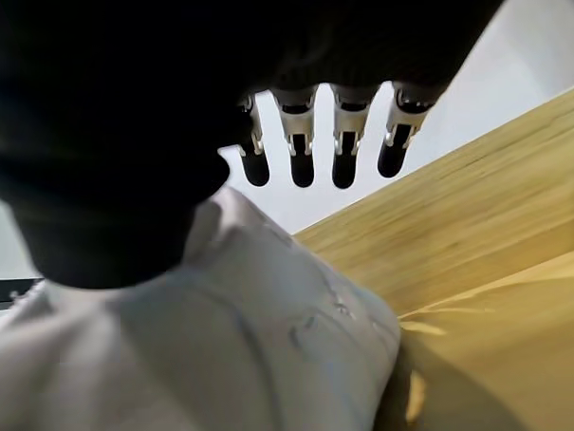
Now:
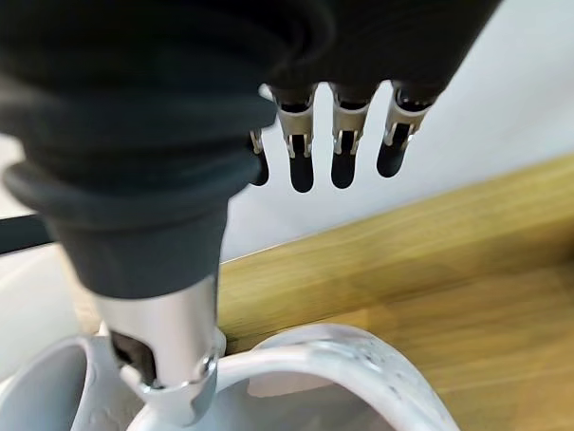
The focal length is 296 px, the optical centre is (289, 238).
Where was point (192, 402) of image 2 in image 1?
moved
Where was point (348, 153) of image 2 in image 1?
on the gripper
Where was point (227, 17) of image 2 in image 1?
on the gripper
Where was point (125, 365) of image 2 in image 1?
on the gripper
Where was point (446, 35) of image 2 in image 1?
on the gripper
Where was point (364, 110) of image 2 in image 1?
on the gripper
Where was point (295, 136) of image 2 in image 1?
on the gripper
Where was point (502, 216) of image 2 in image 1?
out of view
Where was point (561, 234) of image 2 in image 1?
out of view
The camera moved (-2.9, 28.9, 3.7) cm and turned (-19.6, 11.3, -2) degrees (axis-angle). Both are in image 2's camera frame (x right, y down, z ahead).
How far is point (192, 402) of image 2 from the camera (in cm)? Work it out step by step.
Same point in image 1: it moved, so can't triangulate
Depth by eye ≈ 7.6 cm
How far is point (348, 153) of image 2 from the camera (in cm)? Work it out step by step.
Same point in image 1: it moves with the camera, so can't triangulate
Depth by eye ≈ 15.5 cm
